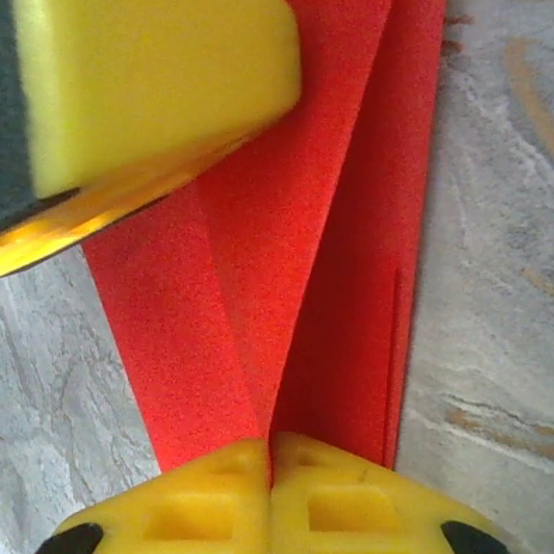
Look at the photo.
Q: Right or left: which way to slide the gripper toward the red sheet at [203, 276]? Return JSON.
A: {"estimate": "left"}
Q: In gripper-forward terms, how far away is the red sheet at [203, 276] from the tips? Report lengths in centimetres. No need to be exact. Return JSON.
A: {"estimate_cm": 3}
